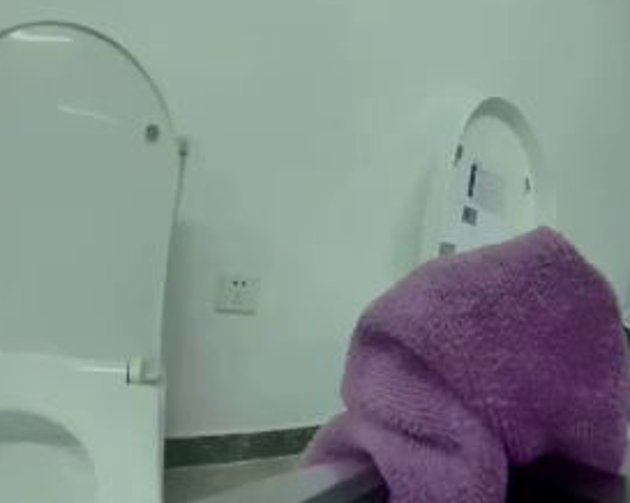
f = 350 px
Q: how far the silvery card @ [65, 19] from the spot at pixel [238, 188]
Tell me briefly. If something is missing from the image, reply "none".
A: none
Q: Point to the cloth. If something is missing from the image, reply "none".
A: [485, 384]
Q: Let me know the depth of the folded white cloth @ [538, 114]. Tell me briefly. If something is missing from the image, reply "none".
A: none
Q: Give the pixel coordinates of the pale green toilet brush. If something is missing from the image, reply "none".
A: none
